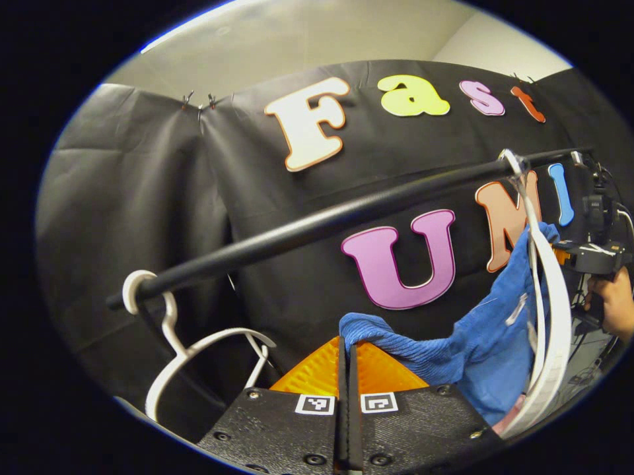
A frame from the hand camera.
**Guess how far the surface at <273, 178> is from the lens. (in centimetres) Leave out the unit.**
55.7

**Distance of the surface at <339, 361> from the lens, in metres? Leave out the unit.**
0.096

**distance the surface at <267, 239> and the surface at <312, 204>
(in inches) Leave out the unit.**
16.9

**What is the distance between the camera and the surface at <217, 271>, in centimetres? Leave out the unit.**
12.1

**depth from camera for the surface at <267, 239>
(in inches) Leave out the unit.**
4.7

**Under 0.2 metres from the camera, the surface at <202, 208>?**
no

